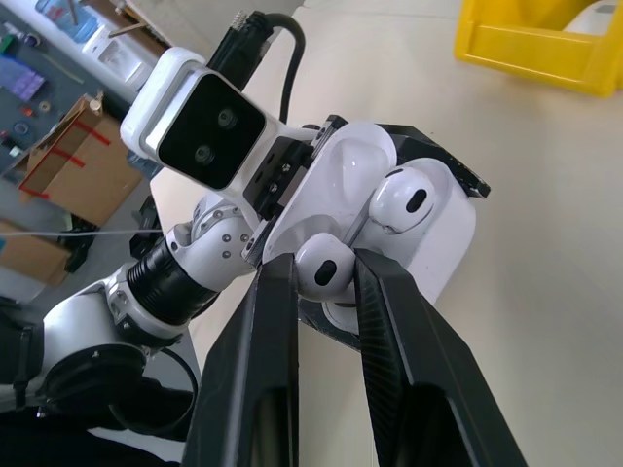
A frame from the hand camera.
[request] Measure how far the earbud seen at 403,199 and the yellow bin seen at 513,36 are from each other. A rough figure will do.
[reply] About 20 cm
